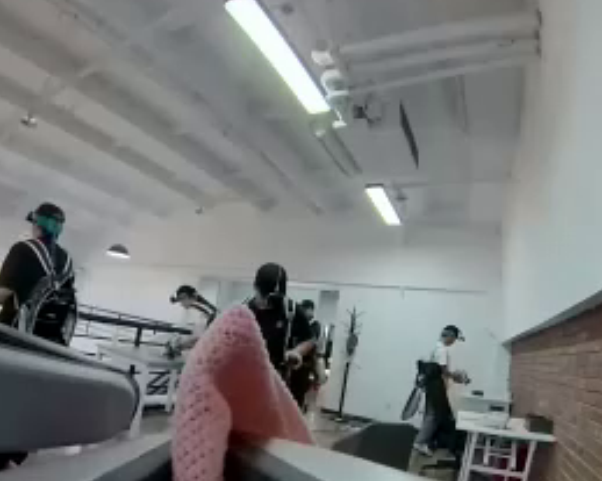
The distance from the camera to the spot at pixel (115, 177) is 526.1 centimeters.
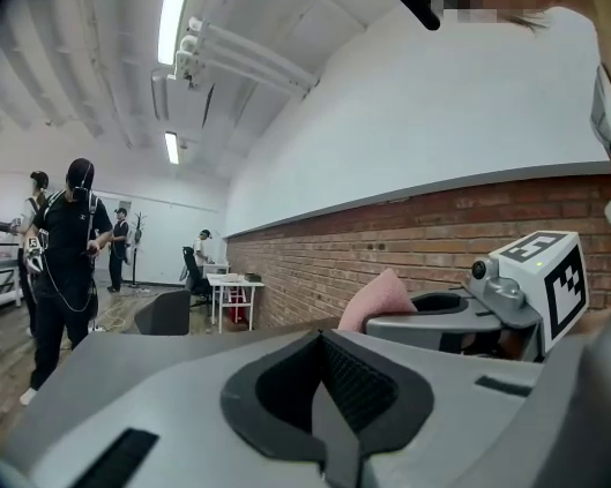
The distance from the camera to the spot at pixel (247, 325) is 251.1 centimeters.
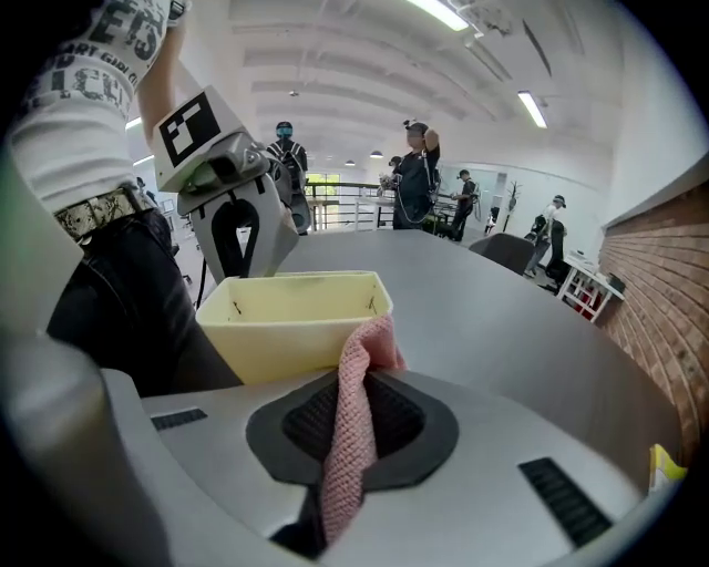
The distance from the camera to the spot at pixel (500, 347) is 19.4 centimeters.
